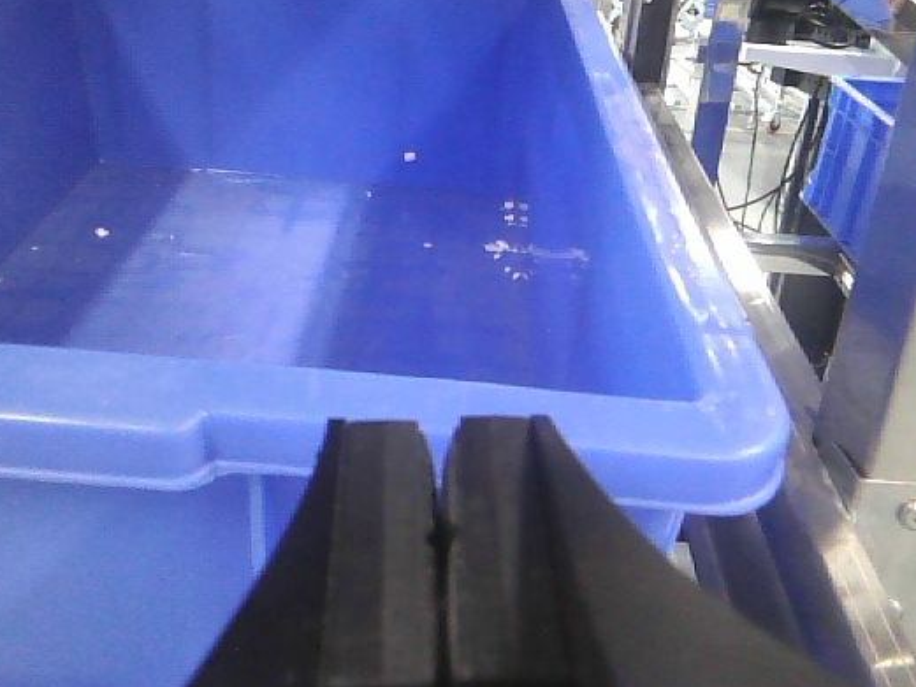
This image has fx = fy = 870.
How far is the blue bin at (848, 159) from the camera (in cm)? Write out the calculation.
Physical size ≈ 18.5 cm
Edges: (830, 231), (869, 79)
Apparent size = √((869 − 830)² + (231 − 79)²) = 157 px
Depth = focal length × physical size ÷ apparent size = 870 × 18.5 ÷ 157 = 102.5 cm
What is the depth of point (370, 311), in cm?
49.8
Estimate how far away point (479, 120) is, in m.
0.622
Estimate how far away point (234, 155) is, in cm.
63.9
